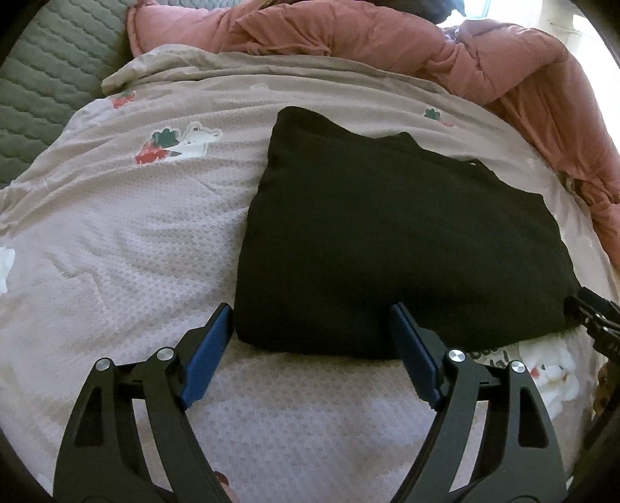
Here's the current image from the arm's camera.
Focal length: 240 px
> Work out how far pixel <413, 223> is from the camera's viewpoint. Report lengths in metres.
Looks like 0.147 metres.
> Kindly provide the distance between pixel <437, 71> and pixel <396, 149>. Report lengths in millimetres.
roughly 367 millimetres
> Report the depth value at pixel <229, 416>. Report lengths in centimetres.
Somewhere near 8.9 centimetres.
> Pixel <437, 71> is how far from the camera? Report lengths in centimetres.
The depth is 36.4 centimetres.
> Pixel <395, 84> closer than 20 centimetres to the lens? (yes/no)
No
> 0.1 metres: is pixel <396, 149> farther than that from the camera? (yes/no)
Yes
